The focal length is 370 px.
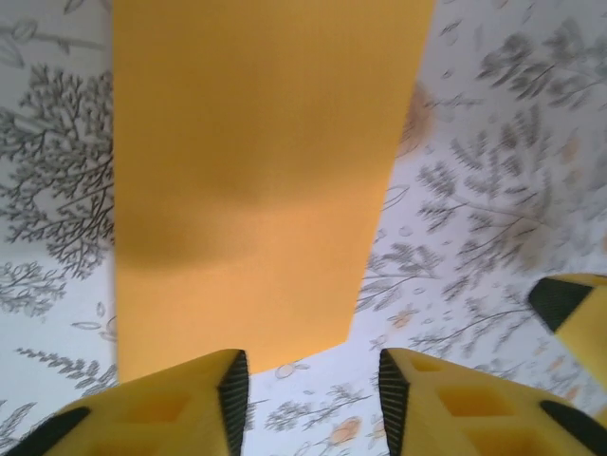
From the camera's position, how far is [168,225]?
11.8 cm

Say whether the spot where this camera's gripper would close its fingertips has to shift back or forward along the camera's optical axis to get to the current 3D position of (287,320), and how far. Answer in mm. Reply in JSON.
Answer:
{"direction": "forward", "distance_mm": 54}

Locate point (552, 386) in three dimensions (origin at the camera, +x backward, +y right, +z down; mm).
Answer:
(-303, 203, 130)

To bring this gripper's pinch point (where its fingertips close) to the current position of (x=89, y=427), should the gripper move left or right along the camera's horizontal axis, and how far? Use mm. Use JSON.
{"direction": "left", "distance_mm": 36}

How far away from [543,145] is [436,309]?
0.101 metres

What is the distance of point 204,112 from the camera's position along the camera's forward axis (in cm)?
11.1

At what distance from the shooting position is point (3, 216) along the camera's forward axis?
0.098 m

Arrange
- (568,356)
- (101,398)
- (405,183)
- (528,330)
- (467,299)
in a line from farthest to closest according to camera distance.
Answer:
(568,356) > (528,330) > (467,299) > (405,183) > (101,398)

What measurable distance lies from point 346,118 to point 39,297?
114mm

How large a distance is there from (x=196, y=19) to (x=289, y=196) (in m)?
0.061

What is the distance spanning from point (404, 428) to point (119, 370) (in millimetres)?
103

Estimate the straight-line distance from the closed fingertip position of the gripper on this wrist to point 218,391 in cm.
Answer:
3.1

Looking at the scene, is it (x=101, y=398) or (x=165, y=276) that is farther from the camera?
(x=165, y=276)

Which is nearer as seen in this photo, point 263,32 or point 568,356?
point 263,32

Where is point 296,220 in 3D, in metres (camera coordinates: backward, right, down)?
(-0.138, -0.004, -0.003)

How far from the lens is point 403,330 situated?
19.0 cm

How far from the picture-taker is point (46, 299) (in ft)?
0.362

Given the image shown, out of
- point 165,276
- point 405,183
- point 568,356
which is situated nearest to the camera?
point 165,276

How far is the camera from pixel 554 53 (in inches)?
6.65

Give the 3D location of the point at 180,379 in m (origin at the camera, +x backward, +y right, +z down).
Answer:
(-0.073, -0.025, 0.030)

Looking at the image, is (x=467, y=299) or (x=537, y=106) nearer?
(x=537, y=106)

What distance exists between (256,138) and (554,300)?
157 millimetres

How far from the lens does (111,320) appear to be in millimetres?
121

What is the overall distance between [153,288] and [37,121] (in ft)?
0.193

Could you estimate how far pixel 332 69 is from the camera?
4.89 inches

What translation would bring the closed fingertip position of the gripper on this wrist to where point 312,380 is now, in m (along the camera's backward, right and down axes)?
(-0.080, 0.001, 0.037)

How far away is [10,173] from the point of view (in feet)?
0.315
